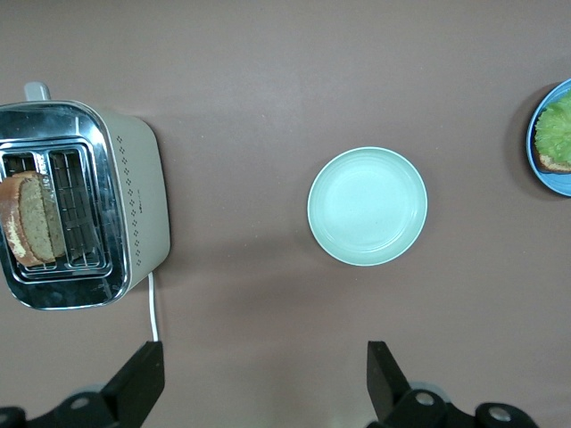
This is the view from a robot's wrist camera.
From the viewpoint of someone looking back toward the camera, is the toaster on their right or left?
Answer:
Right.
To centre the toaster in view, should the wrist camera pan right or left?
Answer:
Left.
